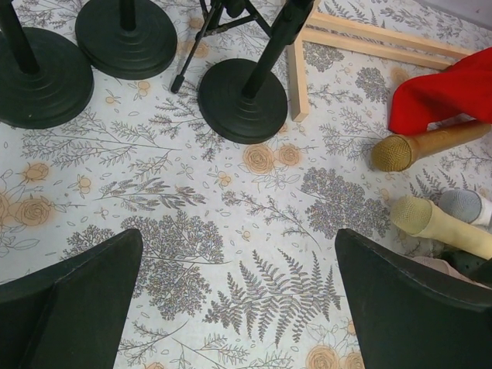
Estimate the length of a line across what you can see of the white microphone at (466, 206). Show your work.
Actual size ≈ 4.1 cm
Edge pixels: (460, 219), (474, 191)
Size in pixels = √((474 − 460)² + (219 − 191)²) = 31 px
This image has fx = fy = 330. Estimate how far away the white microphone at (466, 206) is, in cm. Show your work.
Distance = focal length × actual size ÷ size in pixels = 330 × 4.1 ÷ 31 = 43.6 cm
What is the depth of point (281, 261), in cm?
36.9
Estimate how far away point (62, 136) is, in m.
0.337
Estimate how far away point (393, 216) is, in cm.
41.1
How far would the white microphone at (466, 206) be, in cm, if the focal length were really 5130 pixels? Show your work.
Distance = focal length × actual size ÷ size in pixels = 5130 × 4.1 ÷ 31 = 678.5 cm
